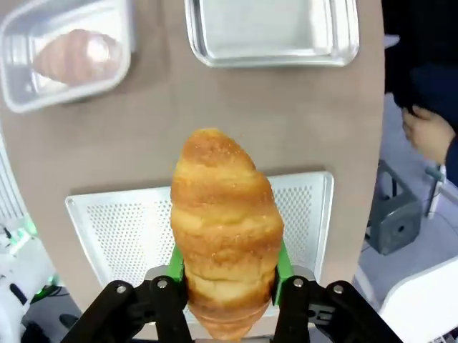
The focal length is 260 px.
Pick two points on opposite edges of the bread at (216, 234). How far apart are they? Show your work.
Physical span ≈ 4.8 cm
Opposite edges: (177, 243), (281, 221)
Apparent span = √((281 − 177)² + (243 − 221)²) = 106 px
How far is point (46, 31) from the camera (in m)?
0.246
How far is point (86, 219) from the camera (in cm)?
37.2
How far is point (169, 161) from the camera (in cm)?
34.3
